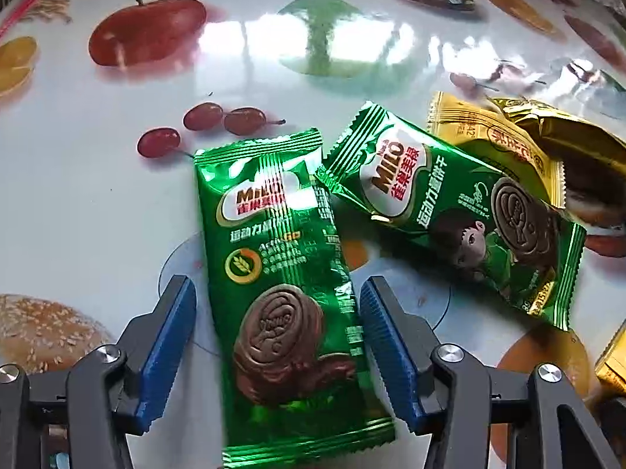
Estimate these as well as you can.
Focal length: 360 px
Q: Which way should the gripper drift, left or right, to bump into the gold packet located at (476, 129)?
A) right B) left
A: A
Q: For a person standing opposite the camera and facing it, which side of the long green Milo packet located at (298, 394) is the gold packet located at (476, 129) on from their point of view, right or left?
A) left B) right
A: A
Q: A shout from the camera bounces off each object. Which of the long green Milo packet located at (298, 394) or the gold packet located at (476, 129) sends its echo back quicker?
A) the long green Milo packet B) the gold packet
A: A
